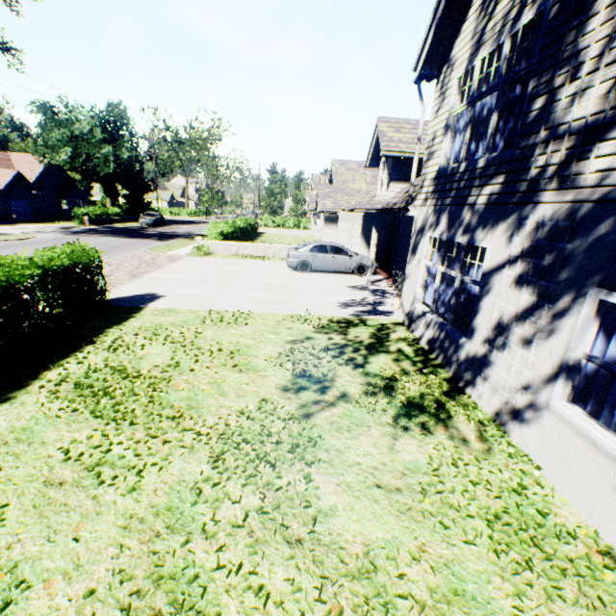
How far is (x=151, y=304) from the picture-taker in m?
9.89

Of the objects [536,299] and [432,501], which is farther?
[536,299]

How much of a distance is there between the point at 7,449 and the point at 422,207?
9700mm

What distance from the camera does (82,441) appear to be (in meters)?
4.19

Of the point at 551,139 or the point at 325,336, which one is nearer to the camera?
the point at 551,139

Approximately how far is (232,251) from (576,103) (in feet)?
62.5

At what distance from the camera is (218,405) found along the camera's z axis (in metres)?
5.18

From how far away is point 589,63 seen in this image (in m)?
3.79

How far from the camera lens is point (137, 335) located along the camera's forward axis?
24.9 ft

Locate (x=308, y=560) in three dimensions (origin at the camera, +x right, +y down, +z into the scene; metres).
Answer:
(0.00, 2.44, 2.97)

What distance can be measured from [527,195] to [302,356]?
506 centimetres

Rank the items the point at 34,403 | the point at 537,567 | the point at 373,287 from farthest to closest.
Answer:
the point at 373,287 > the point at 34,403 > the point at 537,567

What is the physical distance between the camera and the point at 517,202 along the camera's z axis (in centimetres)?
492

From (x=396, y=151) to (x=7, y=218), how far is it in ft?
138

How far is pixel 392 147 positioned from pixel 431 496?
459 inches

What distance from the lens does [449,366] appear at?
6.73 meters

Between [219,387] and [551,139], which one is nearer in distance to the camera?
[551,139]

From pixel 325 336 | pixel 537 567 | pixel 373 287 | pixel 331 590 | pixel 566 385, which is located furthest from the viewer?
pixel 373 287

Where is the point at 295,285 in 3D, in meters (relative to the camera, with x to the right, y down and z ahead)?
(-0.53, -1.00, 13.62)

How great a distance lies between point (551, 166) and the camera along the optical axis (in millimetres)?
4277

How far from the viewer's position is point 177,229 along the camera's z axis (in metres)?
37.1

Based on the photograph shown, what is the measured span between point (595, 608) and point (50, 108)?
54.9 m

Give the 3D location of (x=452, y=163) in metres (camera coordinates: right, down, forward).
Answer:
(3.57, -3.57, 7.58)
